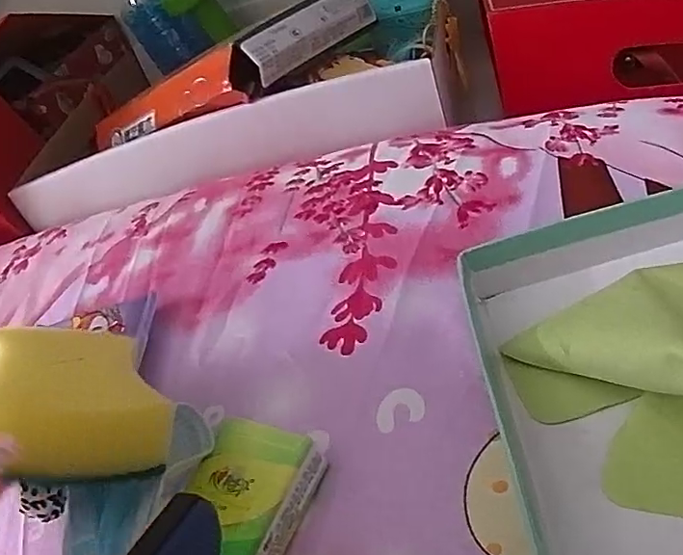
> What's the camera's distance to the green cloth at pixel (671,378)?
17.0 cm.
> hey which is further back, the yellow sponge at pixel (65,407) or the red box at pixel (671,21)
The red box.
> How far off is the spot at pixel (507,89) from whoever took this picture?
42.0 cm.
> the depth at the spot at pixel (70,423)?
20.0 cm.
> When you look at this picture and think about how far things are from the camera, which would you say is nearer, the spot at pixel (18,527) or the spot at pixel (37,36)?
The spot at pixel (18,527).
> how far the green cloth at pixel (671,378) from the yellow sponge at pixel (65,407)
21.6 cm.
> From the camera's point of view, is the spot at pixel (587,407) or the spot at pixel (594,193) farther away?
The spot at pixel (594,193).
> What's the as-the-crow-flies distance from the spot at pixel (18,527) to the red box at pixel (671,21)?
54.4 cm.
